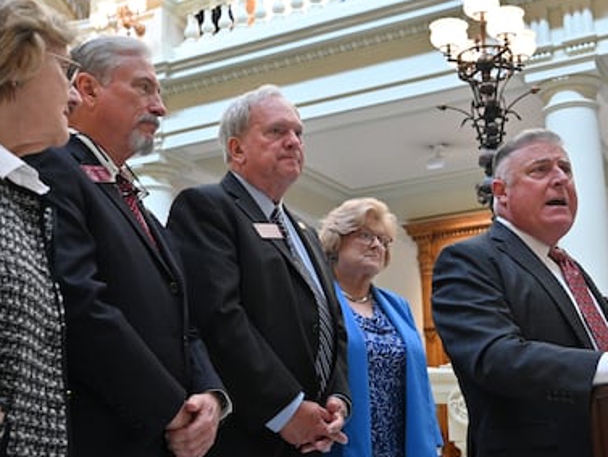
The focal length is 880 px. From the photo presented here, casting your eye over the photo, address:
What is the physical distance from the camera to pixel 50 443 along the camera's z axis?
1.31 meters

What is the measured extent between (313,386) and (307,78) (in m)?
5.76

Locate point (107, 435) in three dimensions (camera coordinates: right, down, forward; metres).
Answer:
(-0.36, 0.38, 1.64)

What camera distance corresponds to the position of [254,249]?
2.19 m

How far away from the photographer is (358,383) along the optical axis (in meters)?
2.55

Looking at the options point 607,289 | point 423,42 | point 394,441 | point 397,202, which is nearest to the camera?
point 394,441

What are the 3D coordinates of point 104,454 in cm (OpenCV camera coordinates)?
(-37, 41, 162)

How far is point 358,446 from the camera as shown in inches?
98.0

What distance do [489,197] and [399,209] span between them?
5591mm

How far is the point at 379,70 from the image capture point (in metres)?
7.32

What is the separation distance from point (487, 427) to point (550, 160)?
27.3 inches

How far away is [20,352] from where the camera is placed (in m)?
1.26

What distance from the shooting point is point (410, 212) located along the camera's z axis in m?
10.4

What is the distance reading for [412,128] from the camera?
843 centimetres

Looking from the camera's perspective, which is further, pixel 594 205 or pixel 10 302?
pixel 594 205

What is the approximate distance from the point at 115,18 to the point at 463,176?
166 inches

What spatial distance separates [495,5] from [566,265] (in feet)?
11.6

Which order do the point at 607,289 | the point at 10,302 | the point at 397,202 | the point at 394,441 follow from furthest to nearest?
1. the point at 397,202
2. the point at 607,289
3. the point at 394,441
4. the point at 10,302

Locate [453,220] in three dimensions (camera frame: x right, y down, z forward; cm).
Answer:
(172, -9, 1011)

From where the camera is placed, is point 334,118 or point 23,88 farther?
point 334,118

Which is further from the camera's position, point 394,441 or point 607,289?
point 607,289

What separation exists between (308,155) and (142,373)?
298 inches

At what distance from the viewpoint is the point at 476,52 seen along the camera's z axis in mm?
5778
